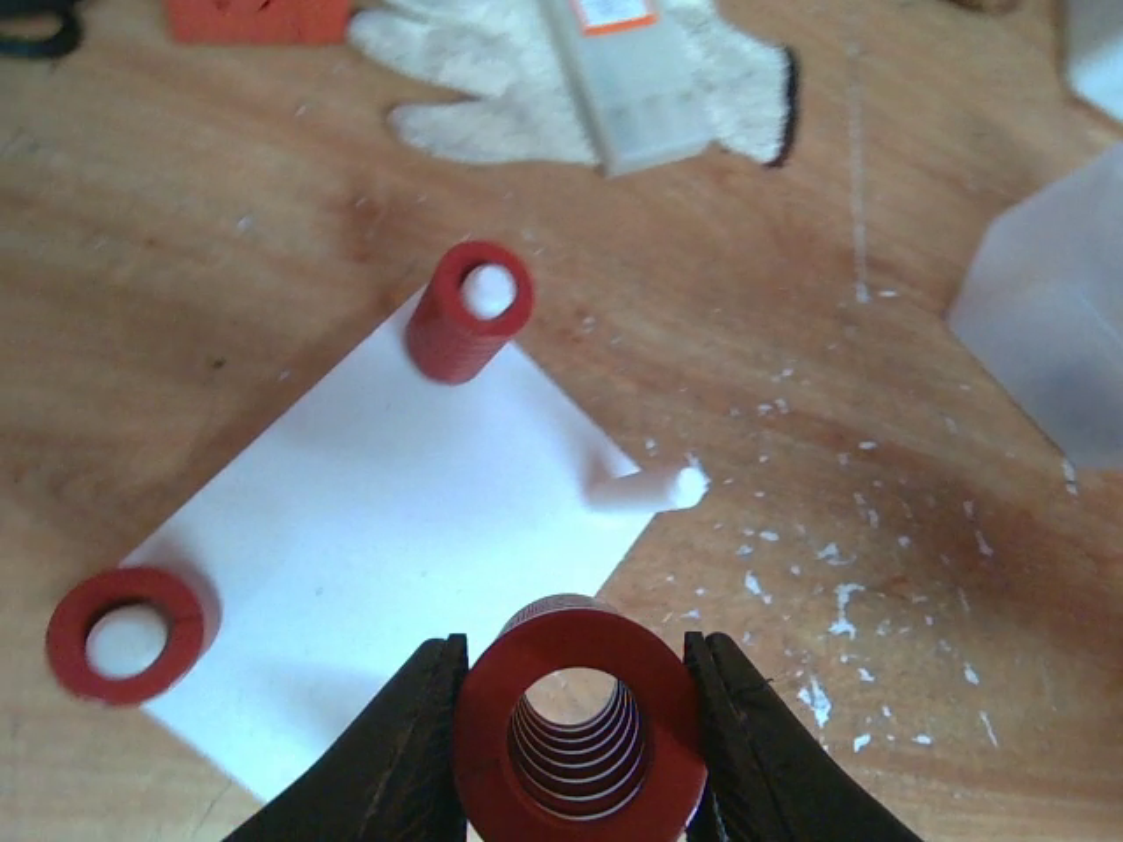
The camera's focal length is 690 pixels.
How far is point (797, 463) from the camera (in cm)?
31.2
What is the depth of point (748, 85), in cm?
32.9
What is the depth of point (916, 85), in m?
0.395
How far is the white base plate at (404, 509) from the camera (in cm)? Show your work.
Real size ≈ 16.2 cm
Edges: (181, 738), (561, 391)
Apparent size = √((561 - 181)² + (738 - 391)²) = 515 px
Distance = focal length · real size / apparent size = 690 · 16.2 / 515 = 21.7 cm
